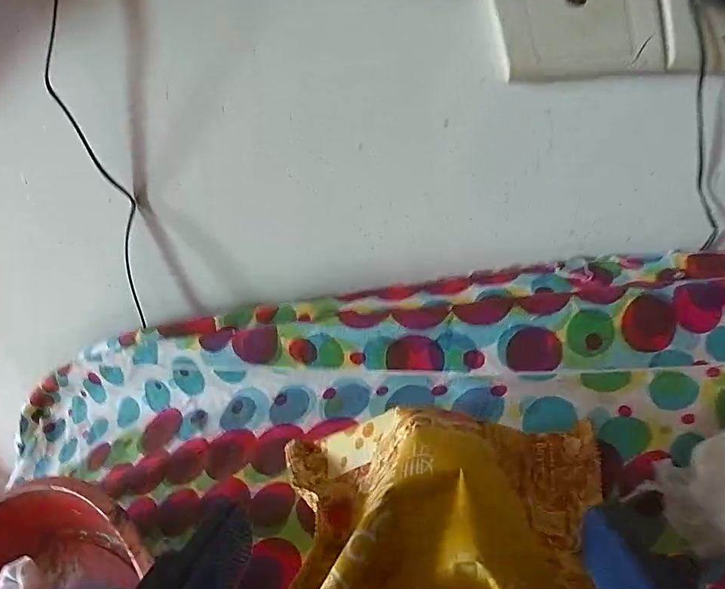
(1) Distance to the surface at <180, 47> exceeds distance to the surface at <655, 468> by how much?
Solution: 8.8 cm
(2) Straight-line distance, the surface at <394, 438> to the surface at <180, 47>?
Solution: 24.6 cm
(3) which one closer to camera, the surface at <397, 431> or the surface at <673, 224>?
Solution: the surface at <397, 431>
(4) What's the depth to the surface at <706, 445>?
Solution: 12.2 cm
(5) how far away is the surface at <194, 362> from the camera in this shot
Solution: 27.5 cm
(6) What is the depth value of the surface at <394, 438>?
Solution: 14.5 cm
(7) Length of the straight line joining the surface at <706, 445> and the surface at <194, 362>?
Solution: 26.9 cm
